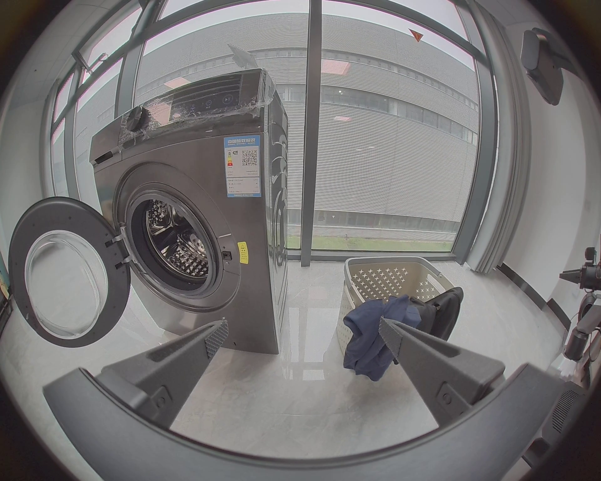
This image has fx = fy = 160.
What's the camera depth reading for the spot at pixel x=310, y=245? Use mm. -> 1072 millimetres
Guess how far the spot at pixel x=302, y=202 is from the lens. Use mm. -> 946 millimetres
How much further away from here is the spot at pixel x=392, y=233 than the spot at pixel x=252, y=106? Use mm. -> 993 millimetres
Give me the range from the camera to the spot at pixel x=305, y=174. Use mm. -> 872 millimetres
How far off is the spot at pixel x=297, y=373 from whoever took this picture? Use mm. -> 500 millimetres
